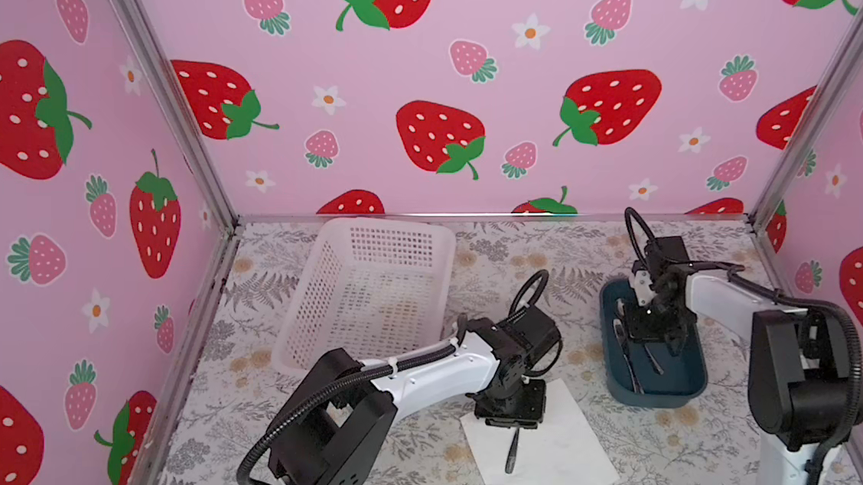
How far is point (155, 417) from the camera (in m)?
0.995
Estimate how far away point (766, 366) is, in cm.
57.4
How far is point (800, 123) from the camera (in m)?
1.095
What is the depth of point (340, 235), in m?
1.099
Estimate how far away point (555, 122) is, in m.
1.099
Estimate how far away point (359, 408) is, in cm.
50.4
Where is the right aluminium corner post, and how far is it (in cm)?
(836, 110), 103.9 cm
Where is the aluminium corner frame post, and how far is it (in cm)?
(177, 74), 100.8 cm
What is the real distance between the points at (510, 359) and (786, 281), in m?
0.820
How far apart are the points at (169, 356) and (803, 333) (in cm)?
103.1
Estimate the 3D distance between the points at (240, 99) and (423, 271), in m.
0.479
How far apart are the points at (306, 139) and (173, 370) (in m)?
0.516
